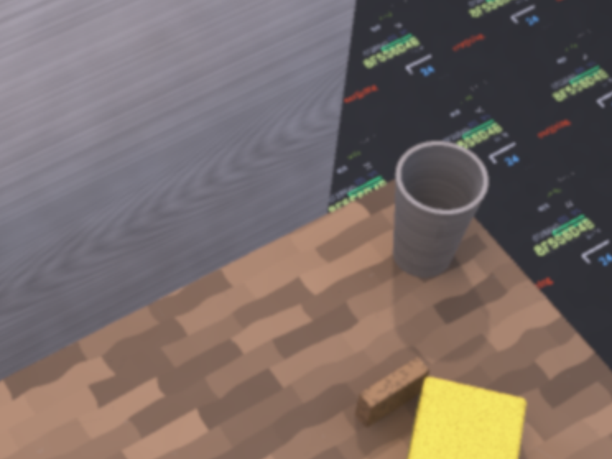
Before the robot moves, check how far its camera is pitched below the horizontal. Around 54 deg.
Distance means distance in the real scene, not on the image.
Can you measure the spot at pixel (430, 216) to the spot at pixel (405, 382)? Around 11.8 centimeters.
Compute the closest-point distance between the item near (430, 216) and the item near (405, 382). Around 8.6 centimeters.
